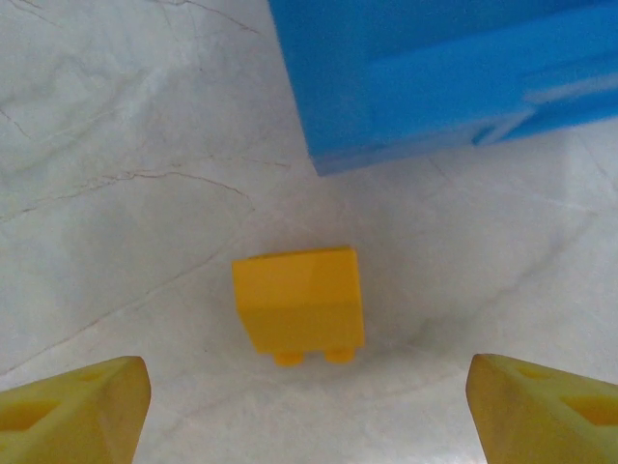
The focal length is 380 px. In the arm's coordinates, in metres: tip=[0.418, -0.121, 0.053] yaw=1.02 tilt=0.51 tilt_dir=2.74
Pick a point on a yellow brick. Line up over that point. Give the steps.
Yellow brick: pixel (300, 304)
Spot straight below the gripper: (310, 359)
Gap right in the picture ≈ -0.002 m
Gap up in the picture ≈ 0.016 m
Picture right, in the arm's axes = (cos(yaw), sin(yaw)) = (cos(1.02), sin(1.02)) = (0.523, 0.852)
Picture up, in the arm's axes = (-sin(yaw), cos(yaw)) = (-0.852, 0.523)
Move = gap right * picture right + gap up * picture up = -0.002 * (0.523, 0.852) + 0.016 * (-0.852, 0.523) = (-0.015, 0.007) m
Target = tip + move = (0.418, -0.121) + (-0.015, 0.007) = (0.403, -0.114) m
Distance to move = sqrt((-0.015)^2 + 0.007^2) = 0.017 m
Lined up before moving (within 0.02 m)? 0.017 < 0.02, so yes
